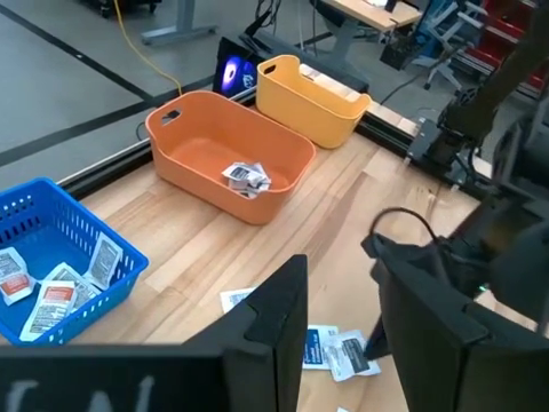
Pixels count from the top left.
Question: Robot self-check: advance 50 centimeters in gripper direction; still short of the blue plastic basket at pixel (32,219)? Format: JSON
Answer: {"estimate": false}

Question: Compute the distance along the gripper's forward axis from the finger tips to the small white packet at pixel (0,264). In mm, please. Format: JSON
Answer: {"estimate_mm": 210}

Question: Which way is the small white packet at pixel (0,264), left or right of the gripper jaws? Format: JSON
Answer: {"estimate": "left"}

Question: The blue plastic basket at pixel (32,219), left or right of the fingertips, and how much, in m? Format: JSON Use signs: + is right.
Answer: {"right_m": -0.296}

